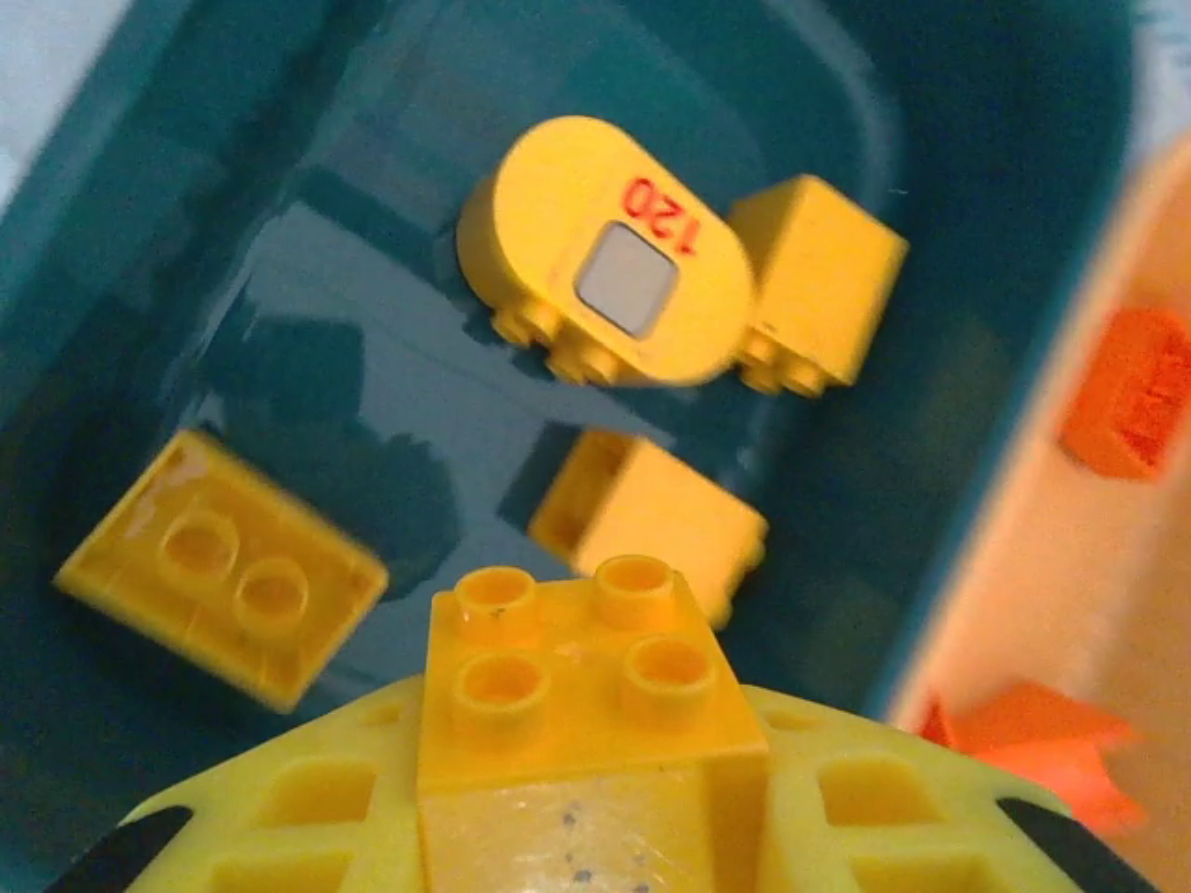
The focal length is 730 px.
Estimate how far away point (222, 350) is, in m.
0.150
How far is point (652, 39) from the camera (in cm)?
17.8
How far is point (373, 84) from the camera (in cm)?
15.4
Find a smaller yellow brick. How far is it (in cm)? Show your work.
Position in the image: (825, 259)
Opposite edges: (813, 177), (830, 384)
Span in the image = sqrt((830 - 813)^2 + (384 - 177)^2) = 208 px
Actual span ≈ 4.8 cm
Distance = focal length * actual span / span in the image = 730 * 4.8 / 208 = 16.8 cm
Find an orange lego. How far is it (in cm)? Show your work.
Position in the image: (1126, 410)
Opposite edges: (1104, 472), (1165, 311)
Span in the image = sqrt((1165 - 1104)^2 + (472 - 311)^2) = 172 px
Actual span ≈ 5.4 cm
Distance = focal length * actual span / span in the image = 730 * 5.4 / 172 = 22.9 cm
